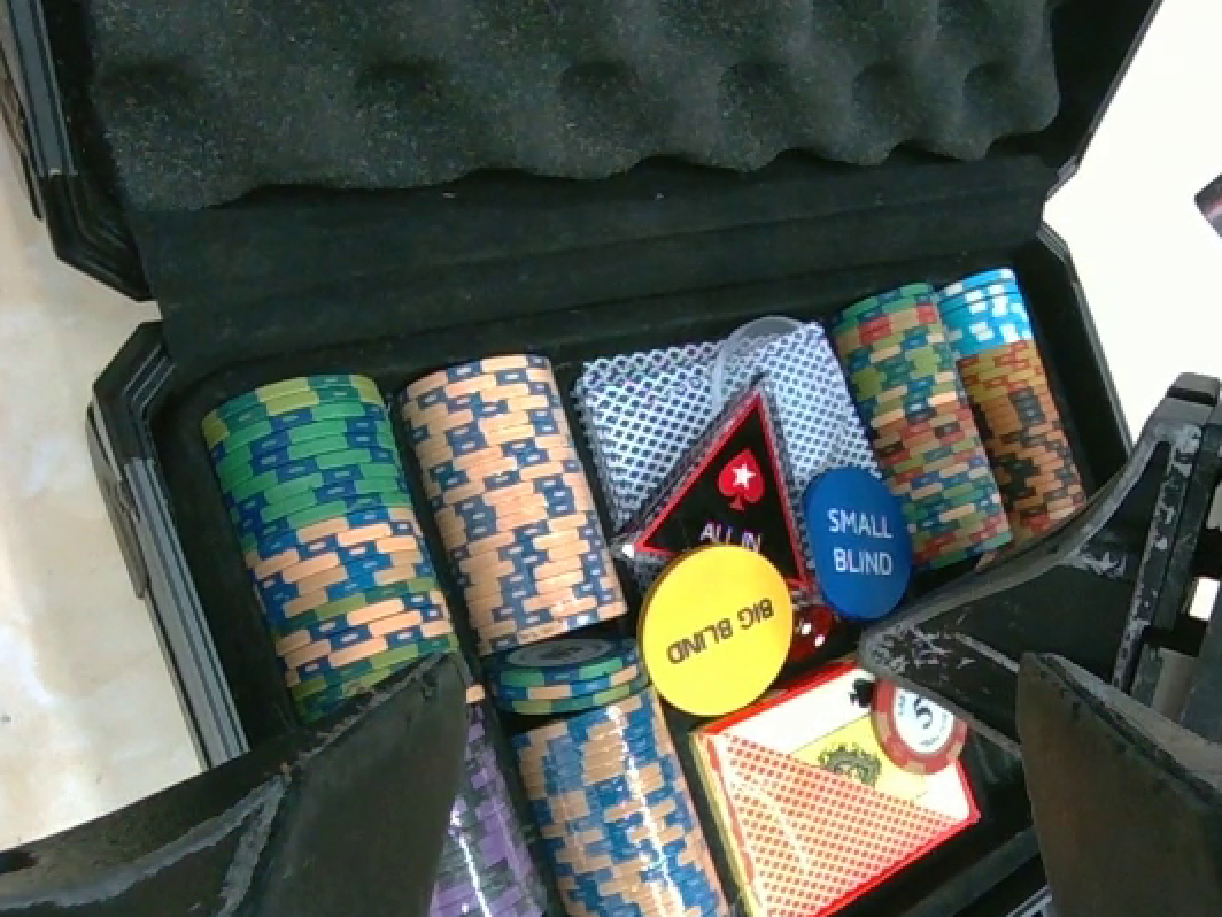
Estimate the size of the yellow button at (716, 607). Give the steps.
Physical size: about 4.7 cm
Edge pixels: (716, 545), (716, 715)
Size in the image = 715 - 545 = 170 px
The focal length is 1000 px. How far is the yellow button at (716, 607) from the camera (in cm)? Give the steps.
Depth = focal length * physical size / size in the image = 1000 * 4.7 / 170 = 27.6 cm
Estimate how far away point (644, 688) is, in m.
0.25
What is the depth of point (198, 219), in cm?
19.1
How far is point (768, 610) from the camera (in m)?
0.28
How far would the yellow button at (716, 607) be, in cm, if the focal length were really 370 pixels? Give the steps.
Depth = focal length * physical size / size in the image = 370 * 4.7 / 170 = 10.2 cm
